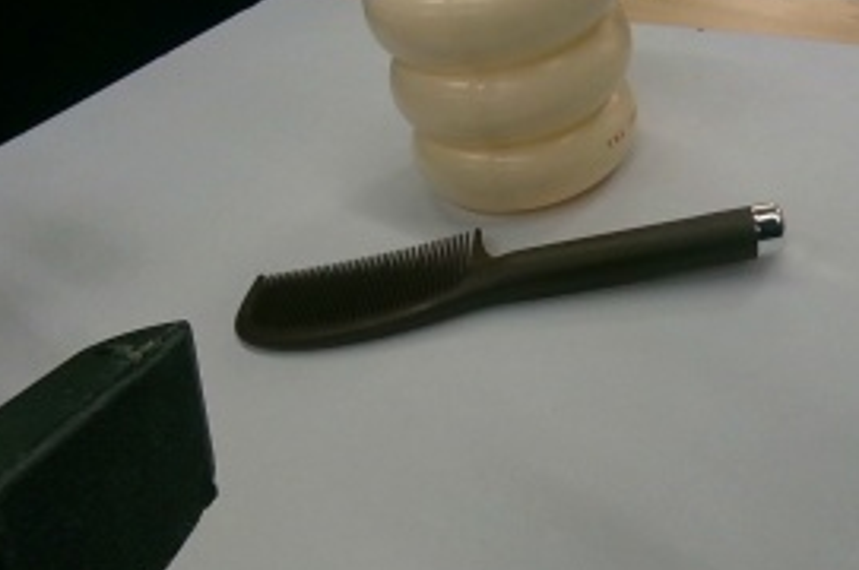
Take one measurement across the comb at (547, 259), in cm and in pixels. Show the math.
Actual size ~ 21.5 cm
Endpoints: (235, 325), (780, 210)
Size in the image = sqrt((780 - 235)**2 + (325 - 210)**2) = 557 px
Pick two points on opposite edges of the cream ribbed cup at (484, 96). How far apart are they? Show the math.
Actual size ~ 9.9 cm
Endpoints: (394, 96), (632, 96)
Size in the image = 632 - 394 = 238 px
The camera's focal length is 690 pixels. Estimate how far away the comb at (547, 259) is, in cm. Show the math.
Depth = focal length * actual size / size in the image = 690 * 21.5 / 557 = 26.6 cm
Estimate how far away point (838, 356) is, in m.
0.213
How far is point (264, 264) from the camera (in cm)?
31.7
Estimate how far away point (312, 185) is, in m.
0.359
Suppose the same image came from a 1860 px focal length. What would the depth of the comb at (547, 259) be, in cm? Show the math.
Depth = focal length * actual size / size in the image = 1860 * 21.5 / 557 = 71.8 cm
